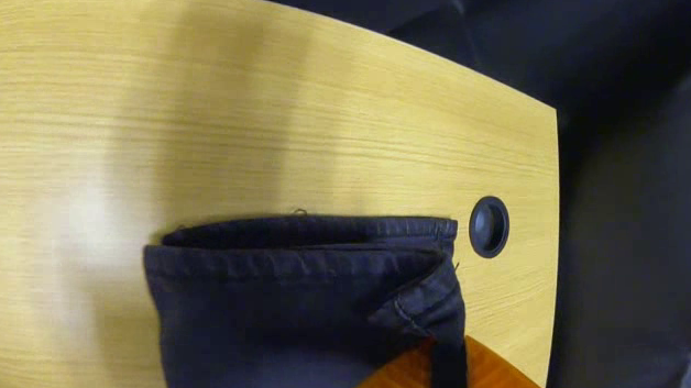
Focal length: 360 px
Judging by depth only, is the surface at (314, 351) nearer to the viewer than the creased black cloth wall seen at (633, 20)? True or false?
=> True.
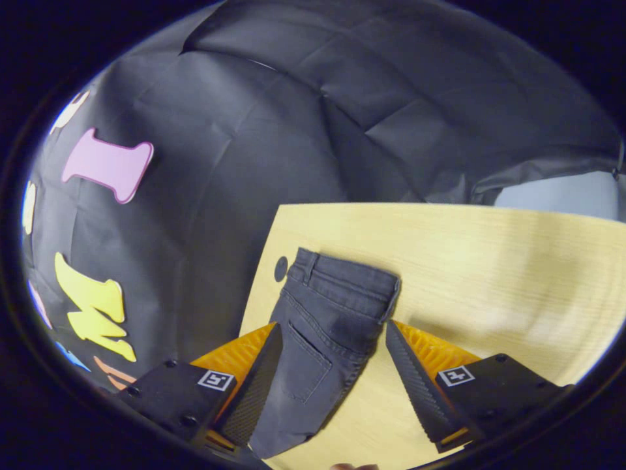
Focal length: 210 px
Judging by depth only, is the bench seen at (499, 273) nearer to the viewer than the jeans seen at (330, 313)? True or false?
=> True.
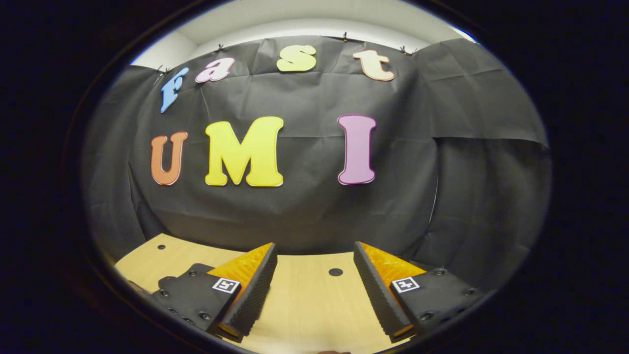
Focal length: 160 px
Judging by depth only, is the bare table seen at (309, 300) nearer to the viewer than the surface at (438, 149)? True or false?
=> True.
